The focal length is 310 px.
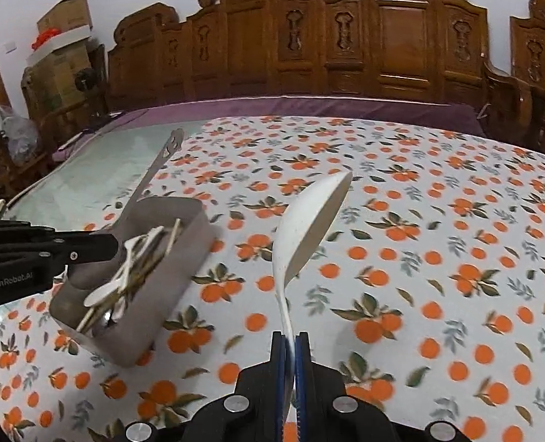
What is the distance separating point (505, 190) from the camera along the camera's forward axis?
39.7 centimetres

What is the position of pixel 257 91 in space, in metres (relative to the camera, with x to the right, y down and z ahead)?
(-0.078, -0.618, 1.389)

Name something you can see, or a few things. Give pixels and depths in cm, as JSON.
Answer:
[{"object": "white spoon", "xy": [309, 228], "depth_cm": 12.8}]

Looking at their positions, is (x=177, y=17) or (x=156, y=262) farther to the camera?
(x=177, y=17)

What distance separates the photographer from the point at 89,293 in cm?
33.0

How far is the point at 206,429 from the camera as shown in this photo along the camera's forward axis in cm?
6.2

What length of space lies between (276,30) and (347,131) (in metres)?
0.935

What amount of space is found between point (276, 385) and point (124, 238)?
1.196 feet

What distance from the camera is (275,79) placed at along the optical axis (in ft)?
4.364

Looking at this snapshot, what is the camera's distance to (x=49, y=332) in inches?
12.15

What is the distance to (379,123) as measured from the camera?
642 millimetres

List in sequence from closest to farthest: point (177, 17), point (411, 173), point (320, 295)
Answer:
point (320, 295) → point (411, 173) → point (177, 17)

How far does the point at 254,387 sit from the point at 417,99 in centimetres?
129.2

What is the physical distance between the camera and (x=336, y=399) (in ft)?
0.243

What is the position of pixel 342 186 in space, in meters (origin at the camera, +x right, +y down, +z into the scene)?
(0.030, -0.015, 0.133)

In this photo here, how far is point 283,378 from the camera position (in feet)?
0.296

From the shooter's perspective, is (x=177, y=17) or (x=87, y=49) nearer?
(x=177, y=17)

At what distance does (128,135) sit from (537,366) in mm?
1069
